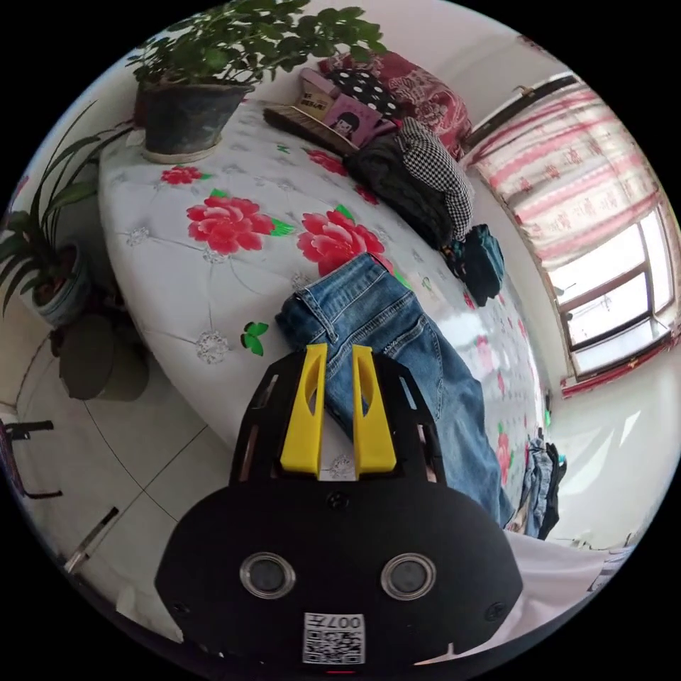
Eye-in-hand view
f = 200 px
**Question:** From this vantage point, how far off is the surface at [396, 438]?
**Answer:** approx. 6.9 cm

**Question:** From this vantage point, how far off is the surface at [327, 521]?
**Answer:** approx. 4.1 cm

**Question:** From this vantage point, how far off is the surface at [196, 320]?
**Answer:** approx. 18.2 cm

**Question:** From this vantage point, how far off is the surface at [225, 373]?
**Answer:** approx. 18.6 cm

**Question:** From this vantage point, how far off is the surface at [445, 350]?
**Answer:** approx. 32.3 cm

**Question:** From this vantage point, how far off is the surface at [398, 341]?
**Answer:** approx. 27.6 cm

